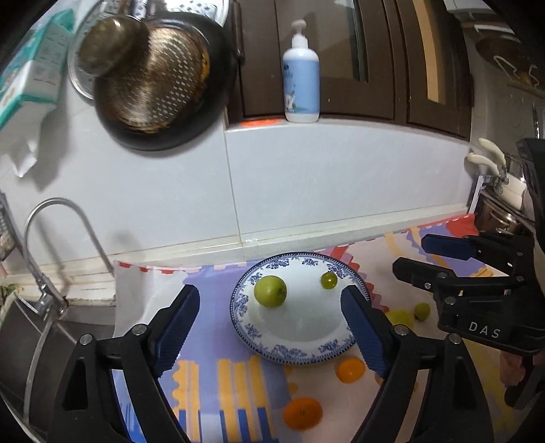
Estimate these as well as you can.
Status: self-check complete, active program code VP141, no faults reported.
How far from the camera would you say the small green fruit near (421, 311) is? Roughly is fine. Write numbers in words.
twenty-four centimetres
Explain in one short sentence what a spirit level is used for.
A spirit level is used to check whether a surface is perfectly horizontal or vertical.
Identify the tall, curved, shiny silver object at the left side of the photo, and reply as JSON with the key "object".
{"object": "faucet"}
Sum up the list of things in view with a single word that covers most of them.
Kitchenware
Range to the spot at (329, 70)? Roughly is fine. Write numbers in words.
thirty-one centimetres
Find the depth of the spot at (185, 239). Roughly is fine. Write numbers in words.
thirty-seven centimetres
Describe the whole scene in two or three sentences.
A white plate with a blue patterned rim sits on a colorful counter, holding two green fruits, with more green and orange fruits around it. A sink with a curved faucet is on the left, and pans hang on the wall beside dark wooden cabinets. Black gripper parts reach in from the bottom and right edges.
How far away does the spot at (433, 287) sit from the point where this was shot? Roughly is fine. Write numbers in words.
ten centimetres
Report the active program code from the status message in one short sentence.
The active program code is VP141.
